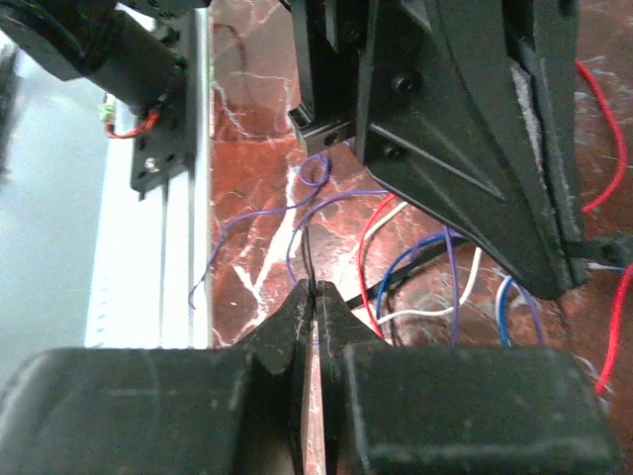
sensor-to-point (193,266) distance (m): 0.270
real distance point (240,270) to point (380,428) (m): 0.222
point (415,79) ↔ point (193,266) distance (m): 0.204
farthest of point (380,428) and point (602,164): point (602,164)
